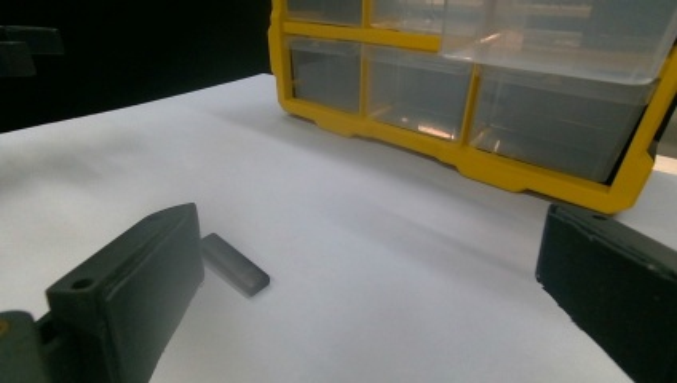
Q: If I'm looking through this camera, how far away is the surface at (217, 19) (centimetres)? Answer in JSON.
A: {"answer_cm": 86.7}
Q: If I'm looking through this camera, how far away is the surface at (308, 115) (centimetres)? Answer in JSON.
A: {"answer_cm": 44.2}
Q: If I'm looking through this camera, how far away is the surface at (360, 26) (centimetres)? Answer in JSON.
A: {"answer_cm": 35.3}
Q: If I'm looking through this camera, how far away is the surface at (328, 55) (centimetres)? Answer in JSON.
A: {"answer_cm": 39.9}
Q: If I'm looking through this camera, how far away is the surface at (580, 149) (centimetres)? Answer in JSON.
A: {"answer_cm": 27.0}
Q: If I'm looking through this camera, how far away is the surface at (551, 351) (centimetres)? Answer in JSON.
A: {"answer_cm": 17.7}
